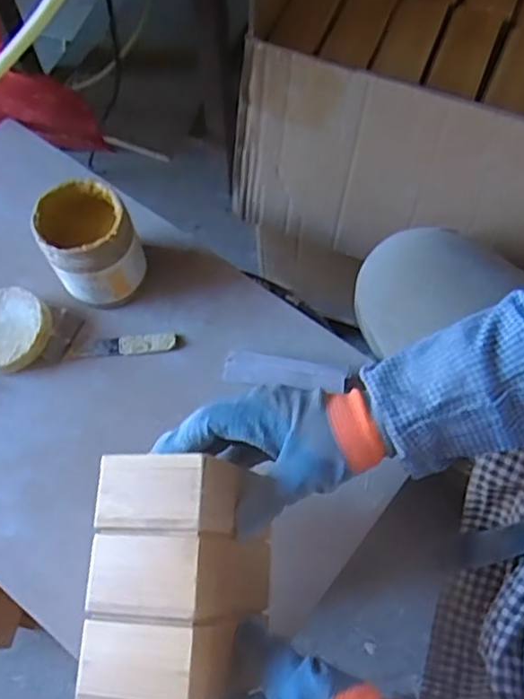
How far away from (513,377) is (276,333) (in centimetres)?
26.1

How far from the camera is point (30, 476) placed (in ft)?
1.840

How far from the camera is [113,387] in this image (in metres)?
0.596

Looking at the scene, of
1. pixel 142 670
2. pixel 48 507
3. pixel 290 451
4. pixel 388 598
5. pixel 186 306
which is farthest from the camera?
pixel 388 598

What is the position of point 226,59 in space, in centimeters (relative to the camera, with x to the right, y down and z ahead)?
(-5.2, -43.5, 97.3)

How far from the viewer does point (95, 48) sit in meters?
1.087

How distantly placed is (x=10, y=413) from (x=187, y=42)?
62.5 centimetres

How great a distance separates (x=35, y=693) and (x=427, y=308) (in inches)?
28.48

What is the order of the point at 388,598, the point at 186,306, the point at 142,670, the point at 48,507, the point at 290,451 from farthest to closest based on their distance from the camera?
the point at 388,598, the point at 186,306, the point at 48,507, the point at 290,451, the point at 142,670

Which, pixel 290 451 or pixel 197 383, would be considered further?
pixel 197 383

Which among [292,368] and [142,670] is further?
[292,368]

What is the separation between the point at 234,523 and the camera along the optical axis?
0.412m

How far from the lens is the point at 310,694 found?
352 mm

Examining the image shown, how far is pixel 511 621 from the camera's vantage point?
43.7cm

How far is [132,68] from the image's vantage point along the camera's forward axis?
3.152 feet

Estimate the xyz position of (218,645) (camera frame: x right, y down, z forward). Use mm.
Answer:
(-26, 180, 376)

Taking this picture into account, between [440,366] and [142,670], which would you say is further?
[440,366]

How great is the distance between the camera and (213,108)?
102.0 centimetres

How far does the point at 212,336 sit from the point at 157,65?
542mm

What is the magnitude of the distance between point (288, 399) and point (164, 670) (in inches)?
7.07

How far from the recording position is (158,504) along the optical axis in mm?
388

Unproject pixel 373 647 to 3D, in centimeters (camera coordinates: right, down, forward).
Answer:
(15.5, 41.2, 84.7)

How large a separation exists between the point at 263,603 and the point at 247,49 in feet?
1.628
